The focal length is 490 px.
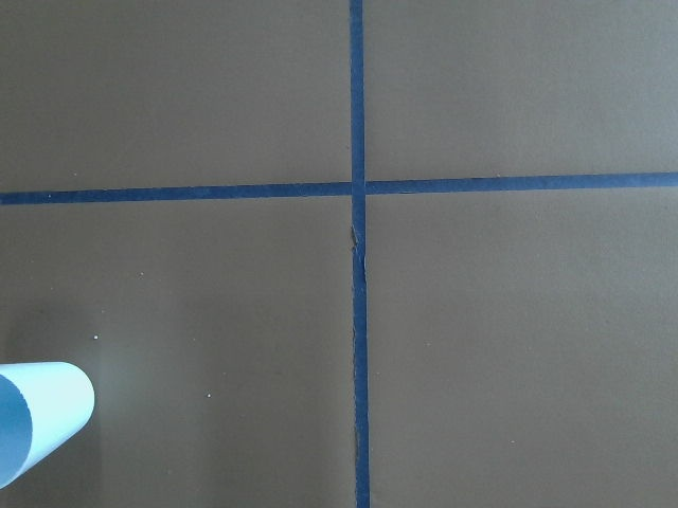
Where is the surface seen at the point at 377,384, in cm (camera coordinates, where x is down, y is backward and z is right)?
(9.9, -36.6, 2.8)

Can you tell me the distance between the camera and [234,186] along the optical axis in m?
0.379

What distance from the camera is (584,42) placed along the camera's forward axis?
14.42 inches

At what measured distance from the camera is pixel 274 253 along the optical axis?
0.375m

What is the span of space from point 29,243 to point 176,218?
122 mm

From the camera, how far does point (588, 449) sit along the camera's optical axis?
0.354 meters

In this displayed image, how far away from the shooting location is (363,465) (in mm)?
364

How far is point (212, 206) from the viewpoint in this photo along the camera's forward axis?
380 millimetres

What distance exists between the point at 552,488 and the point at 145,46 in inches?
18.00

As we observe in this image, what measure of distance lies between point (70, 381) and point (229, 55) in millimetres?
272

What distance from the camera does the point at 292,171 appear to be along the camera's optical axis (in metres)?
0.377

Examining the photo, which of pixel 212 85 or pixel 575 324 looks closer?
pixel 575 324

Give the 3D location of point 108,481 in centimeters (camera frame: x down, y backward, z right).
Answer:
(17.6, -37.6, -17.9)

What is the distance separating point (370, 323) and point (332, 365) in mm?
43

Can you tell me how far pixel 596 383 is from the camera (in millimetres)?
356

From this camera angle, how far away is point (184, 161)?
383 millimetres

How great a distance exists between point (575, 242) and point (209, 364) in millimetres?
289

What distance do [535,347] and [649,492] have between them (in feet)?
0.428

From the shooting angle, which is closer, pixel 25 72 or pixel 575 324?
pixel 575 324

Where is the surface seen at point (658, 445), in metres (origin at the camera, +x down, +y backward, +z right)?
(0.139, -0.351, 0.229)
